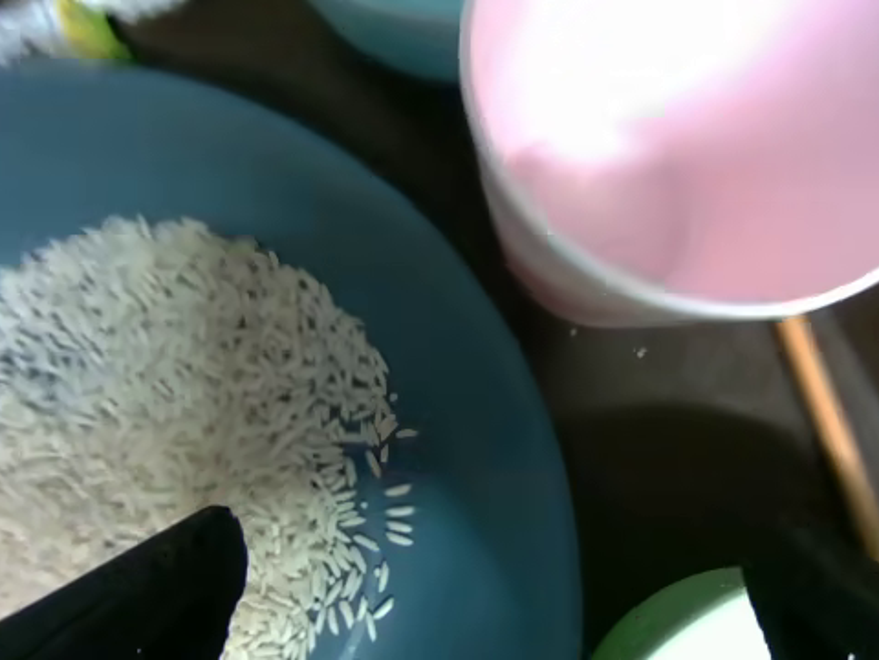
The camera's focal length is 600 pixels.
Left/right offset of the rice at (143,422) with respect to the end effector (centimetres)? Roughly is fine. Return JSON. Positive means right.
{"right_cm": -9}
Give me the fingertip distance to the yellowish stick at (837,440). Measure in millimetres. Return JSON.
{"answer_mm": 115}
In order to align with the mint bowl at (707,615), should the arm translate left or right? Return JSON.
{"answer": "right"}
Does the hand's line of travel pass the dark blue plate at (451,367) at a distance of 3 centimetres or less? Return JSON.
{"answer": true}
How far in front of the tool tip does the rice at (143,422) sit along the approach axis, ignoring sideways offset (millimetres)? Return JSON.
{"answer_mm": 50}
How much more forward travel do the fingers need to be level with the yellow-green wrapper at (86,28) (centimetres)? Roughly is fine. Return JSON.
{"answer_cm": 11}
